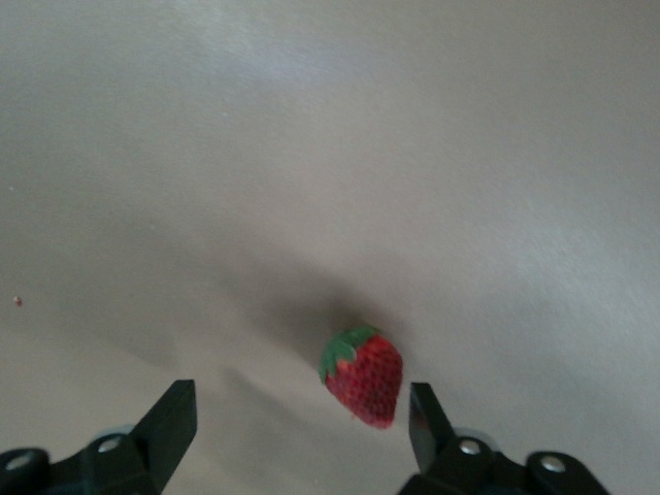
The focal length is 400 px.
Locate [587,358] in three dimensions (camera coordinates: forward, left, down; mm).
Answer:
(171, -110, 47)

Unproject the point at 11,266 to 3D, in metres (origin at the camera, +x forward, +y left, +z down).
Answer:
(0.174, 0.141, 0.008)

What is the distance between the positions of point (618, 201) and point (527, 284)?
48mm

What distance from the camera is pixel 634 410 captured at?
17.5cm

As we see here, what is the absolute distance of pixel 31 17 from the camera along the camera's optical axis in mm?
156

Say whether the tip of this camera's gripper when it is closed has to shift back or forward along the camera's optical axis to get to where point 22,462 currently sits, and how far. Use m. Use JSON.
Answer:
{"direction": "back", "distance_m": 0.065}

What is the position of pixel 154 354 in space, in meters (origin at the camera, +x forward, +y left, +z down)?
(0.179, 0.080, 0.047)

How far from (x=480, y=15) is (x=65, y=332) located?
0.718ft

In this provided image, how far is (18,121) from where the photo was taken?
16.3 cm

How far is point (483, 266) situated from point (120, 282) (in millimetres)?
156

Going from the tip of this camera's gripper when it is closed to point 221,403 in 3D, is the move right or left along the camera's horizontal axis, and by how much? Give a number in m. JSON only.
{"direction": "left", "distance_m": 0.040}

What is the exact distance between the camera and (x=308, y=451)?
7.27 inches

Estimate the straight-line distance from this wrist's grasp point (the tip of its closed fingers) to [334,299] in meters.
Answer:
0.041

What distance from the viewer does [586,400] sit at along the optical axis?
175 mm

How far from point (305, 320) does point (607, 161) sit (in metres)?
0.139

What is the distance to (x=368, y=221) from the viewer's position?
0.540 feet

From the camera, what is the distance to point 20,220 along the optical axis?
170 mm

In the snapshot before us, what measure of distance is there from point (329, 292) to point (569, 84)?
0.125 metres

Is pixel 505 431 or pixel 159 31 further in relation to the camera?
pixel 505 431

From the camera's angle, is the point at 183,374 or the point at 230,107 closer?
the point at 230,107

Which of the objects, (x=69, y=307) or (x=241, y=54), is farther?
(x=69, y=307)

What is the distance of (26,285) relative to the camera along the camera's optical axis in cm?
17.5

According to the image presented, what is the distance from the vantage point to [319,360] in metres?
0.176

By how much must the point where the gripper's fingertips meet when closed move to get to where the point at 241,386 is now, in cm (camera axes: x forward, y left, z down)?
(1.6, 3.0, 0.2)
